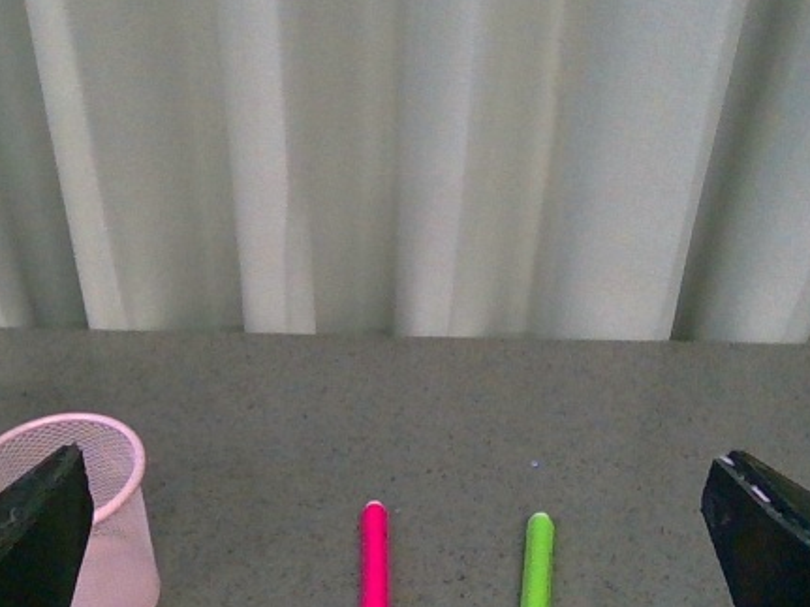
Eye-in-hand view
The arm must reach the pink pen at (374, 521), starting from the green marker at (538, 549); which direction across the image is that, left or right?
(1) right
(2) left
=> 2
Sliding the camera sideways to get the green marker at (538, 549) out of the shot quickest, which way should it move, left or right?
(1) right
(2) left
=> 2
